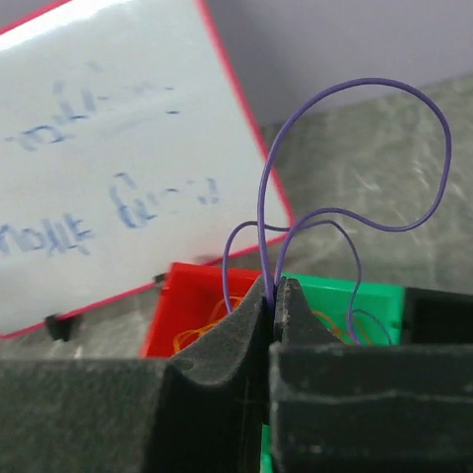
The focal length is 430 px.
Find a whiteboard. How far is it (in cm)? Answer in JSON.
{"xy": [66, 150], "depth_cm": 44.5}
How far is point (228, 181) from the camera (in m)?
0.456
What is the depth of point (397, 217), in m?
0.500
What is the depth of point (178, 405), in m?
0.038
